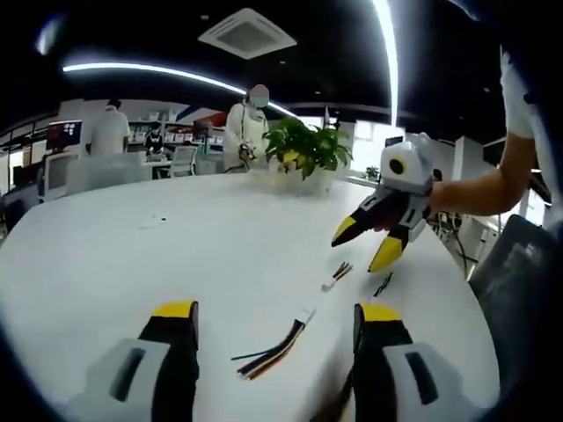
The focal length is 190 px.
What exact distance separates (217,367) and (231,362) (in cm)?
1.1

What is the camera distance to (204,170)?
2.75 meters

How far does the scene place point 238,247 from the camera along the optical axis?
0.27 meters

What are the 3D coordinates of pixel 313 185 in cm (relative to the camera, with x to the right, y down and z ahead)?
(13.5, -12.7, 70.9)

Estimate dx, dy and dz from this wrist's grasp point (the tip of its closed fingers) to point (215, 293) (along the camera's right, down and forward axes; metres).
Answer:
(-0.061, 0.024, 0.044)

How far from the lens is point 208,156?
2.94 m

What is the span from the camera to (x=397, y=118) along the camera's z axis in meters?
3.90

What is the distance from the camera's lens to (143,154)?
372.6 centimetres

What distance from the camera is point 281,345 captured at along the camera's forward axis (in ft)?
0.39

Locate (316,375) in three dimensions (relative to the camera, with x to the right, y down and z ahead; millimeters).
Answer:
(26, 111, 94)

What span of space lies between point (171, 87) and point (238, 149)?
434.7cm

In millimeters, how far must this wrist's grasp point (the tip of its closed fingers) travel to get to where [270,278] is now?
85

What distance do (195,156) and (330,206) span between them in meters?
2.81

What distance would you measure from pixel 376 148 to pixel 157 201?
578.2 centimetres

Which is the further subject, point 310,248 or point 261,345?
point 310,248

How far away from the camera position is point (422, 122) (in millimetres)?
3424

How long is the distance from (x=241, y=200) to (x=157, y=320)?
472 millimetres

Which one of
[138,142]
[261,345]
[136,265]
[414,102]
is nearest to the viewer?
[261,345]

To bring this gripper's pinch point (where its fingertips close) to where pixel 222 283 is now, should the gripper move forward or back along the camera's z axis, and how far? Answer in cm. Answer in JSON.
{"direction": "forward", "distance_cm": 6.1}

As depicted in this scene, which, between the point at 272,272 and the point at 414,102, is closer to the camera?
the point at 272,272

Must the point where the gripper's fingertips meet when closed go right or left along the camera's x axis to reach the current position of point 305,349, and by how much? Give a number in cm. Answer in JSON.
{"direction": "right", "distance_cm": 2.4}

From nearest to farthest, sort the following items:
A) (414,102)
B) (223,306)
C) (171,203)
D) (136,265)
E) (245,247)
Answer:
(223,306) → (136,265) → (245,247) → (171,203) → (414,102)

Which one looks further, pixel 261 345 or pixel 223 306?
pixel 223 306

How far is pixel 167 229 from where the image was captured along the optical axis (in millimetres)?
288

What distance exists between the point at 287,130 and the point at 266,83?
13.521ft

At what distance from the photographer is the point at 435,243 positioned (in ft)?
1.23

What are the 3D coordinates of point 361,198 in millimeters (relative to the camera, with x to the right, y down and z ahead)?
(420, -103, 870)
